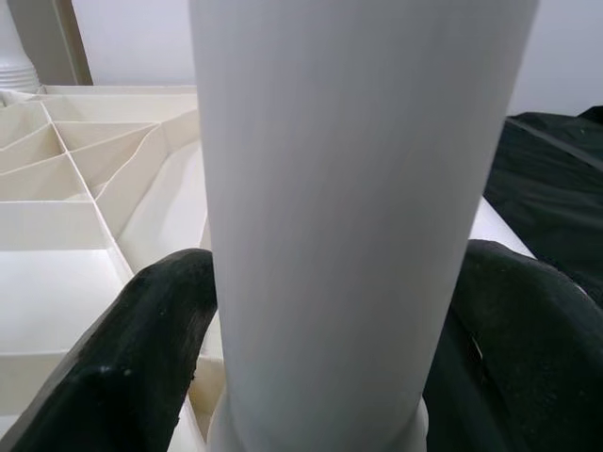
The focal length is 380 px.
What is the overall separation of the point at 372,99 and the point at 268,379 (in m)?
0.045

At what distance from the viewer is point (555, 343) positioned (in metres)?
0.061

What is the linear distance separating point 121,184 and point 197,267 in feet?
0.714

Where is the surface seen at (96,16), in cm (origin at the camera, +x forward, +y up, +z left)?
(46.6, 25.2, 25.2)

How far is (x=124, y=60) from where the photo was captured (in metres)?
0.488

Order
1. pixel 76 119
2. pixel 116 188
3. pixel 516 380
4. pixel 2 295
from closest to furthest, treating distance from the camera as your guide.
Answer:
pixel 516 380 → pixel 2 295 → pixel 116 188 → pixel 76 119

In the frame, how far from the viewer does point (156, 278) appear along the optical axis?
71 mm

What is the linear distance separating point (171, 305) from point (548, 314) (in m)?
0.065

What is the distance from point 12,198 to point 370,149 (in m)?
0.282

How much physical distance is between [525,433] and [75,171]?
29.7cm

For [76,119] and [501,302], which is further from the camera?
[76,119]

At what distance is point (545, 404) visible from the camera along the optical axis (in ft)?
0.202

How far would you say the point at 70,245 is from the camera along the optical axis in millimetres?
214

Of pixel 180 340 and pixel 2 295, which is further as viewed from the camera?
pixel 2 295

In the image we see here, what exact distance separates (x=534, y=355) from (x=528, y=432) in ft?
0.044

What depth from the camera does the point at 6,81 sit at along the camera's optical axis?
0.446 m

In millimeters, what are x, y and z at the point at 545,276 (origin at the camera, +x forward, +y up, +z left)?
(68, -10, -45)

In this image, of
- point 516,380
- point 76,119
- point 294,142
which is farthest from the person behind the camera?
point 76,119

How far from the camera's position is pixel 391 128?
0.043 m

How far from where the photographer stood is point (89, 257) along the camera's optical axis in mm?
210

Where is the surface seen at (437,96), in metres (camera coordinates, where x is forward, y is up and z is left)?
(0.042, 0.014, -0.015)

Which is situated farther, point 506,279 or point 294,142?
point 506,279

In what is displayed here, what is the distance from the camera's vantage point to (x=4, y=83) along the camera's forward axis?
446mm
